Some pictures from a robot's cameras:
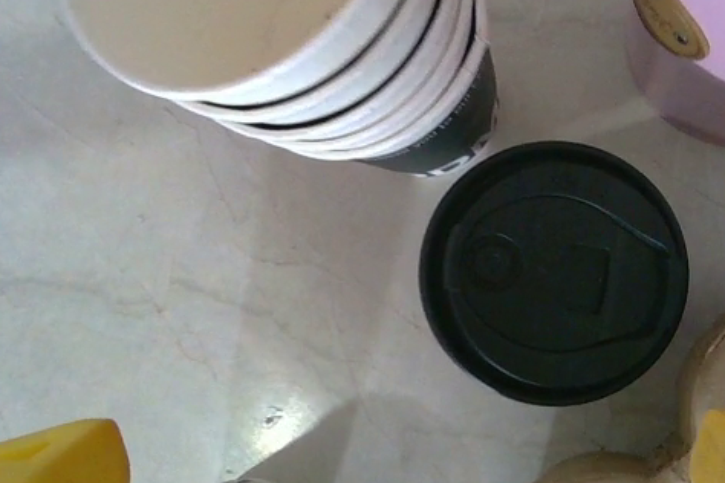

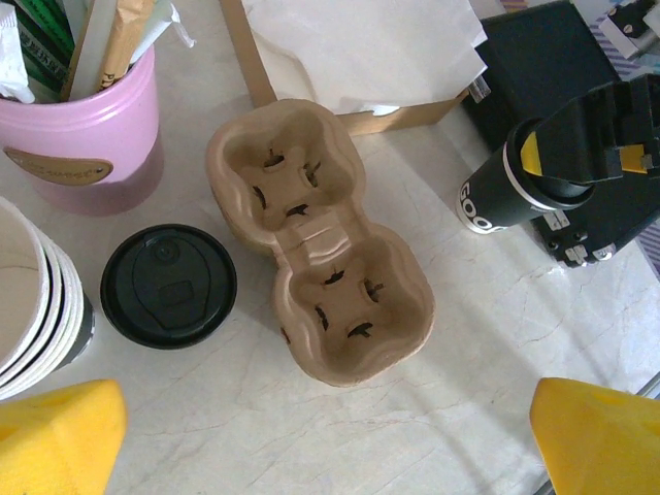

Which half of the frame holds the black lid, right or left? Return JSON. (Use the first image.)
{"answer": "right"}
